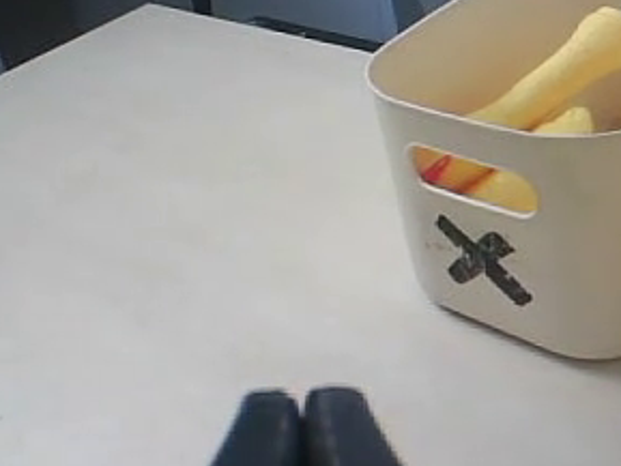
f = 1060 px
Question: How far back from the lens is the surface at [164, 9]? Reply in plain English.
Answer: Its depth is about 115.1 cm.

Question: How far is the surface at [52, 170] from where the picture was taken? Reply in plain English.
Answer: Estimated at 86.8 cm.

Question: ok so the surface at [497, 151] and the surface at [263, 308], which one is further away from the camera in this shot
Reply in plain English.
Answer: The surface at [263, 308], it's more distant.

Question: Is the separation between the surface at [331, 374] and the camera under 80 cm?
Answer: Yes.

Question: Let me know the depth of the surface at [87, 306]. Reply in plain English.
Answer: 69.5 cm.

